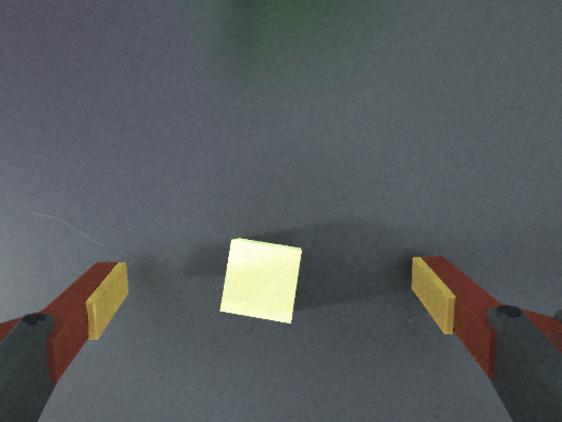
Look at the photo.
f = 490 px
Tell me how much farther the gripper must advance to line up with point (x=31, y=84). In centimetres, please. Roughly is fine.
about 3 centimetres
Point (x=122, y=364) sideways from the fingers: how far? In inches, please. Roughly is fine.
2 inches left
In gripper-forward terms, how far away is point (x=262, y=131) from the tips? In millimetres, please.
about 24 millimetres
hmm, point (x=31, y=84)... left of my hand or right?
left
